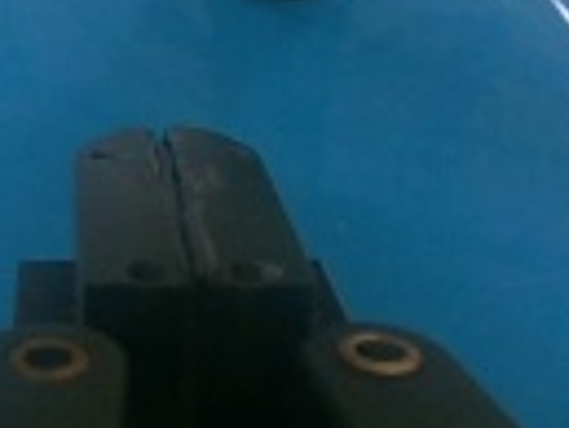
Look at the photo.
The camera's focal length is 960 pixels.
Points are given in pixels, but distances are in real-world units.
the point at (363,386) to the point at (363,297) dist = 58 millimetres
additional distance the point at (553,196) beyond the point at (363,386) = 71 millimetres
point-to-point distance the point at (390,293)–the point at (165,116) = 42 millimetres
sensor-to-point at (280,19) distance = 157 millimetres
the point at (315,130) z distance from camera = 145 millimetres
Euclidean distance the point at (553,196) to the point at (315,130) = 34 millimetres
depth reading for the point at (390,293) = 131 millimetres
